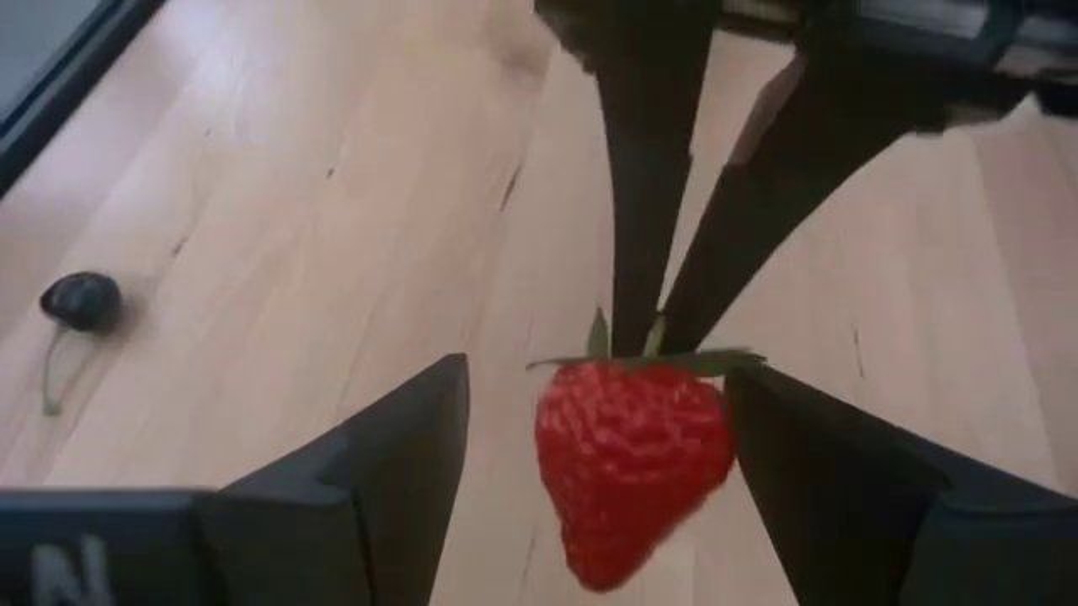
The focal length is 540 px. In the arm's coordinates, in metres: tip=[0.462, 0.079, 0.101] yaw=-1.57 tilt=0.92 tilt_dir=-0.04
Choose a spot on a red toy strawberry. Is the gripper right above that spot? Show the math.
Red toy strawberry: pixel (634, 440)
Where the gripper would land: (587, 393)
Error right in the picture ≈ 0.004 m
Error up in the picture ≈ -0.016 m
Picture right, in the arm's axes = (cos(yaw), sin(yaw)) = (cos(-1.57), sin(-1.57)) = (0.001, -1.000)
Picture up, in the arm's axes = (-sin(yaw), cos(yaw)) = (1.000, 0.001)
Move = error right * picture right + error up * picture up = 0.004 * (0.001, -1.000) + (-0.016) * (1.000, 0.001) = (-0.016, -0.004) m
Goal = tip + move = (0.462, 0.079) + (-0.016, -0.004) = (0.446, 0.075) m
Length of the move = sqrt((-0.016)^2 + (-0.004)^2) = 0.016 m
Lined up (within 0.02 m)? 0.016 < 0.02, so yes
